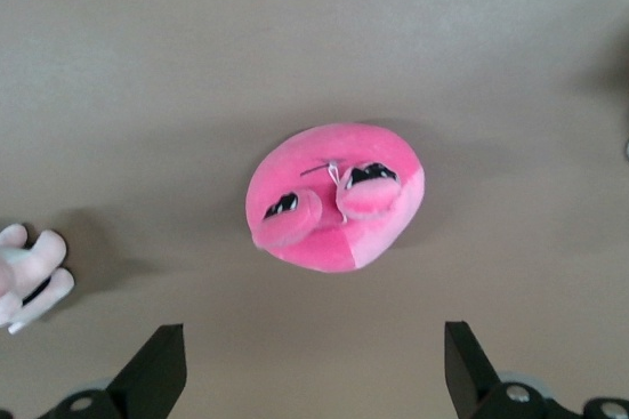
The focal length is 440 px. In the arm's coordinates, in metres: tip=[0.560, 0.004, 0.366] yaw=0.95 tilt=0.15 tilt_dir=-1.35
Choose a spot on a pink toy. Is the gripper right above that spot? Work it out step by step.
Pink toy: at (336, 193)
Going straight down, the gripper lands at: (353, 190)
Error right in the image ≈ -0.016 m
Error up in the image ≈ -0.009 m
Image right, in the arm's axes = (cos(yaw), sin(yaw)) = (cos(0.95), sin(0.95)) = (0.582, 0.813)
Image up, in the arm's axes = (-sin(yaw), cos(yaw)) = (-0.813, 0.582)
Move = error right · image right + error up · image up = -0.016 · (0.582, 0.813) + (-0.009) · (-0.813, 0.582) = (-0.002, -0.018) m
New position = tip + move = (0.560, 0.004) + (-0.002, -0.018) = (0.558, -0.014) m
Length of the move = √((-0.002)² + (-0.018)²) = 0.018 m
Lined up (within 0.02 m)? 0.018 < 0.02, so yes
